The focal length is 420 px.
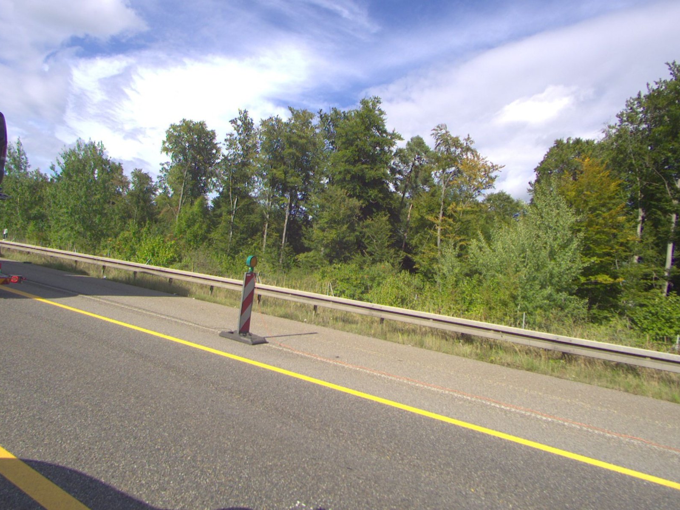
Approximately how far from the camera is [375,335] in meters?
10.1

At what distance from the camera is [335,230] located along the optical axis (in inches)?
1708

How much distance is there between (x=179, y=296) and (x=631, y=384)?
1121 cm

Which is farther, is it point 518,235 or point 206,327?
point 518,235

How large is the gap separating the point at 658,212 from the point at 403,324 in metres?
45.2

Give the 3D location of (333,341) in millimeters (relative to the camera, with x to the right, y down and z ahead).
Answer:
(-136, 1705, 8590)

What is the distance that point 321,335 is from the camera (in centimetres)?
917

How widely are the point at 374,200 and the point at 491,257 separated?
33.8m

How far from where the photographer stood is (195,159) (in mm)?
76748

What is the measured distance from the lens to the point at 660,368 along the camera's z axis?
781 centimetres

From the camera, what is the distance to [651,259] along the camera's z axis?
42.8m

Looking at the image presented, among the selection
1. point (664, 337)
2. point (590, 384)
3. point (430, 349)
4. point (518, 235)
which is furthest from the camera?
point (518, 235)

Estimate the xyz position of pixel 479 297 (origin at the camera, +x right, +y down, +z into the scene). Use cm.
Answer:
(740, 220, 2276)

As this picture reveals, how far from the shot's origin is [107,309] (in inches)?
341

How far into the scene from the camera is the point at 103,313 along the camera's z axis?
8.14 meters

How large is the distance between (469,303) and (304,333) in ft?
51.0

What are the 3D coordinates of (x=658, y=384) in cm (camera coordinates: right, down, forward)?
(575, 226, 788)

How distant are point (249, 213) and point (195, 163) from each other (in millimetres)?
15779

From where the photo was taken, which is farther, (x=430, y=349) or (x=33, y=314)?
(x=430, y=349)

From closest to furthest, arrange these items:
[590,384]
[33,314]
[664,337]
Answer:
[33,314] → [590,384] → [664,337]

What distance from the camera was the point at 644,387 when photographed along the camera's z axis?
7.69 metres

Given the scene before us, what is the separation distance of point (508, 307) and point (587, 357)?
10.4m

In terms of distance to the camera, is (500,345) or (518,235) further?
(518,235)
